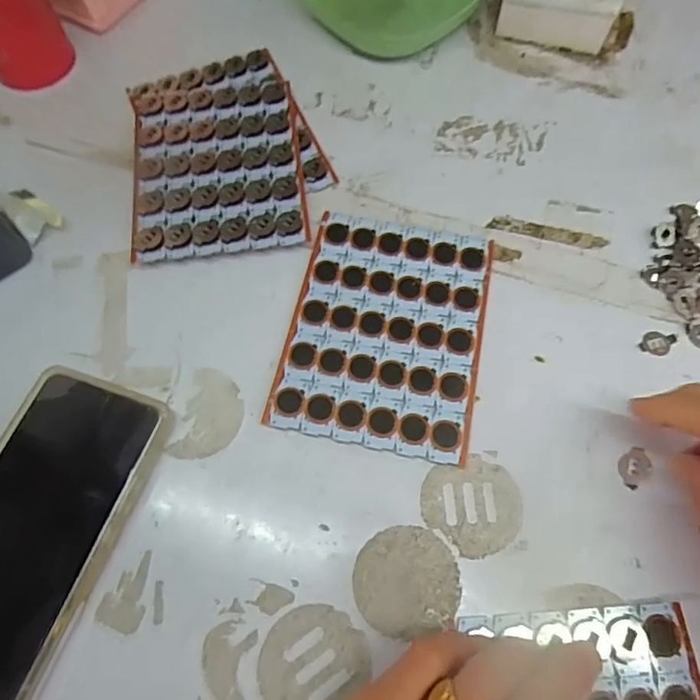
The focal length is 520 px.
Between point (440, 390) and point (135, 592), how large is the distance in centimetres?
19.5

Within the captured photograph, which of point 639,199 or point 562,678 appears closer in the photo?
point 562,678

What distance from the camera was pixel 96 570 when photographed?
0.265 metres

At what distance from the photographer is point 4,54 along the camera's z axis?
0.391 meters

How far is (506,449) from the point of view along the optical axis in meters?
0.298

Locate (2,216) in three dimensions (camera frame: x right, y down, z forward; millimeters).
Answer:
(-224, -86, 336)

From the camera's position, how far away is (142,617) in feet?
0.861

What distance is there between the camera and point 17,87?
410 mm

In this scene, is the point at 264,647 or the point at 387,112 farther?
the point at 387,112

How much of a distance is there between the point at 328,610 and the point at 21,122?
42.0 centimetres

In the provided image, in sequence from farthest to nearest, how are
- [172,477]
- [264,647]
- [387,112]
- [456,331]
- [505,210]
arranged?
[387,112] > [505,210] > [456,331] > [172,477] > [264,647]

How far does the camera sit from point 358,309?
0.329 m

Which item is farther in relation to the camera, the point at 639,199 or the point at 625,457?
the point at 639,199

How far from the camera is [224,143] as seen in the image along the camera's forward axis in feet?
1.239

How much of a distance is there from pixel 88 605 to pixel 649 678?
275mm

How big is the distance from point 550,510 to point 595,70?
35.3cm

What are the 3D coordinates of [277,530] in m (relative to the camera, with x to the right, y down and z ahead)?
(-0.039, 0.097, 0.281)

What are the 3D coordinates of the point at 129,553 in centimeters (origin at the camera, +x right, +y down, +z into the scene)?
(-11.6, 10.7, 27.4)

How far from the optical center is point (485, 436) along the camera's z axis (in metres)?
0.301

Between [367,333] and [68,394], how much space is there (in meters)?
0.178

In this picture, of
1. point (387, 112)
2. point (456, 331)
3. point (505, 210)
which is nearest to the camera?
point (456, 331)

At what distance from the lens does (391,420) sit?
0.299 metres

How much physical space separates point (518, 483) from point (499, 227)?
173 millimetres
